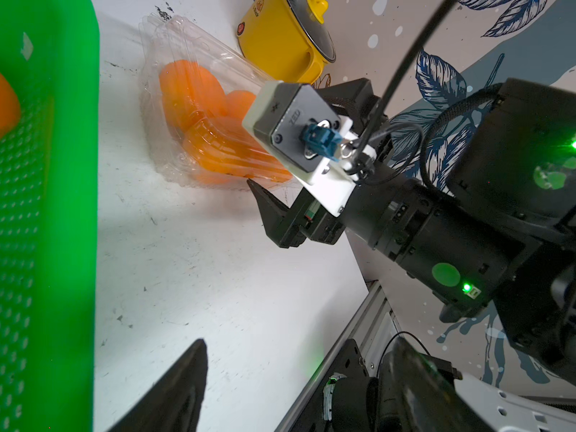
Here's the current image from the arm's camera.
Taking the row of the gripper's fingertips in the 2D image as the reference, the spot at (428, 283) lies above it.
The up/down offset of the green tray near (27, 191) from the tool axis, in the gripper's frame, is 0.041 m up.
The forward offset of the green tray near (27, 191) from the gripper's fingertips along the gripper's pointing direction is 0.051 m.
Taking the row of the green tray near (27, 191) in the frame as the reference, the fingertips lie below it.
